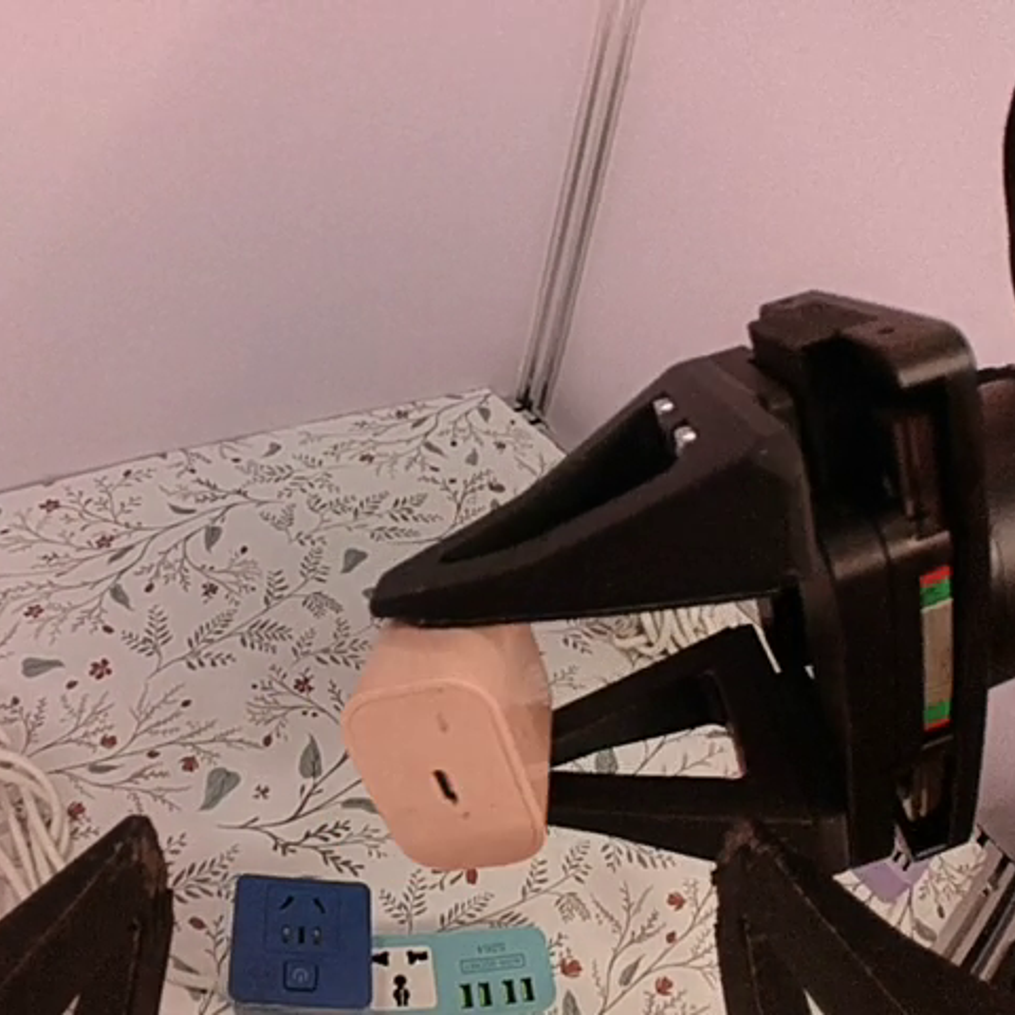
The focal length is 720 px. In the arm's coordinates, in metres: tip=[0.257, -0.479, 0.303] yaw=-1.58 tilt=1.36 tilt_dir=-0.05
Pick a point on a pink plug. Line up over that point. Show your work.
Pink plug: pixel (449, 709)
Going straight down, the gripper lands: below the picture
Error right in the picture ≈ 0.000 m
Error up in the picture ≈ 0.023 m
Picture right, in the arm's axes = (cos(yaw), sin(yaw)) = (cos(-1.58), sin(-1.58)) = (-0.009, -1.000)
Picture up, in the arm's axes = (-sin(yaw), cos(yaw)) = (1.000, -0.009)
Move = error right * picture right + error up * picture up = 0.000 * (-0.009, -1.000) + 0.023 * (1.000, -0.009) = (0.023, 0.000) m
New position = tip + move = (0.257, -0.479) + (0.023, 0.000) = (0.280, -0.479) m
Length of the move = sqrt(0.023^2 + 0.000^2) = 0.023 m
Lined up already (within 0.02 m)? 0.023 >= 0.02, so no
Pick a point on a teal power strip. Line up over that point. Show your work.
Teal power strip: pixel (491, 971)
Going straight down, the gripper lands: below the picture
Error right in the picture ≈ 0.072 m
Error up in the picture ≈ 0.060 m
Picture right, in the arm's axes = (cos(yaw), sin(yaw)) = (cos(-1.58), sin(-1.58)) = (-0.009, -1.000)
Picture up, in the arm's axes = (-sin(yaw), cos(yaw)) = (1.000, -0.009)
Move = error right * picture right + error up * picture up = 0.072 * (-0.009, -1.000) + 0.060 * (1.000, -0.009) = (0.059, -0.073) m
New position = tip + move = (0.257, -0.479) + (0.059, -0.073) = (0.316, -0.552) m
Length of the move = sqrt(0.059^2 + (-0.073)^2) = 0.094 m
Lined up already (within 0.02 m)? 0.094 >= 0.02, so no
